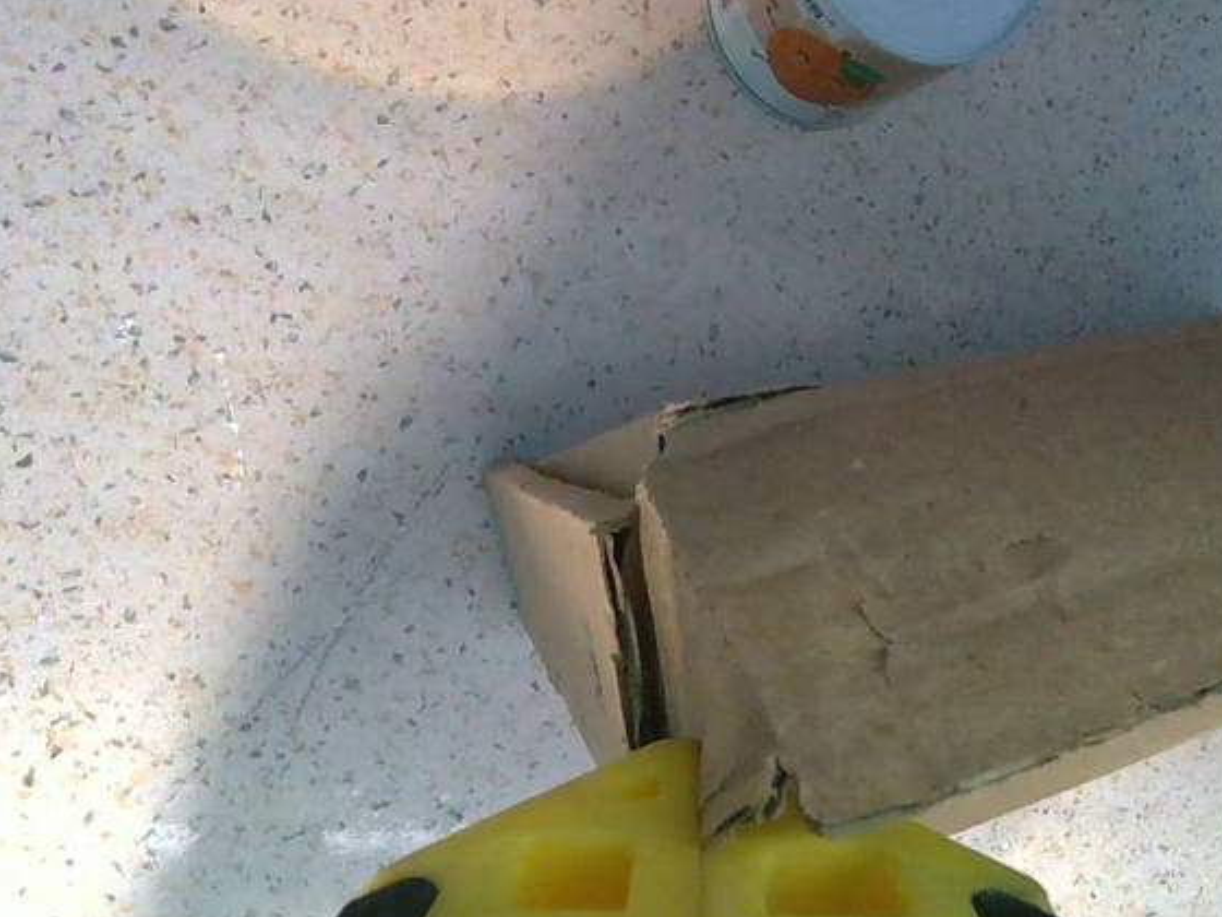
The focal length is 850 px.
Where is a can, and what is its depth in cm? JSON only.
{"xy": [819, 38], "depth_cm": 21.4}
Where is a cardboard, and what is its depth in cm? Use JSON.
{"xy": [956, 592], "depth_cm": 7.7}
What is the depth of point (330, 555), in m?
0.235
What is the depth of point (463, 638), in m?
0.249
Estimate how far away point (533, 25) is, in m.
0.237
